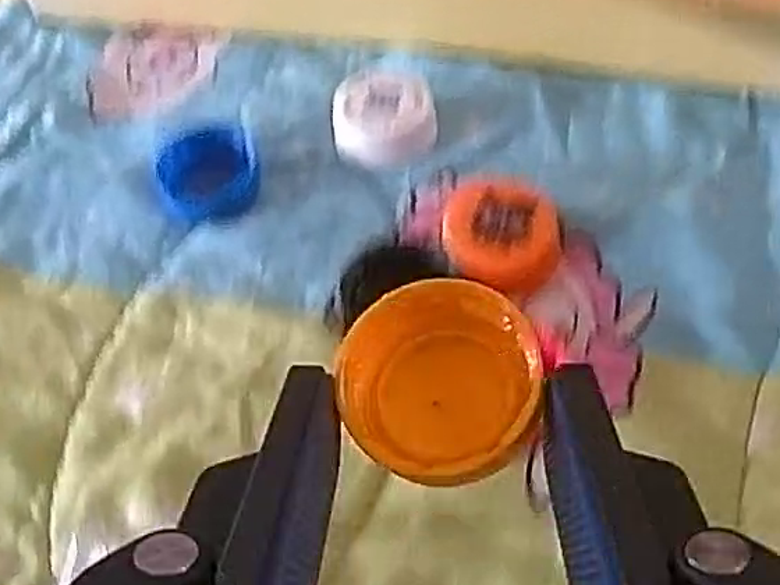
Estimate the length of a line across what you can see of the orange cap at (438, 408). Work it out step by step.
Physical span ≈ 3.0 cm
Edge pixels: (438, 279), (438, 484)
Span in the image = 484 - 279 = 205 px
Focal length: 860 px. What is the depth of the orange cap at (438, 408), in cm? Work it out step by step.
Distance = focal length · physical span / span in the image = 860 · 3.0 / 205 = 12.6 cm
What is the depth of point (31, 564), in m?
0.168
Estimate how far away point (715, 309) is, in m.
0.207
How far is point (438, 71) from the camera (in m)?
0.270
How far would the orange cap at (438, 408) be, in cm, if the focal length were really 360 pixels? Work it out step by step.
Distance = focal length · physical span / span in the image = 360 · 3.0 / 205 = 5.3 cm
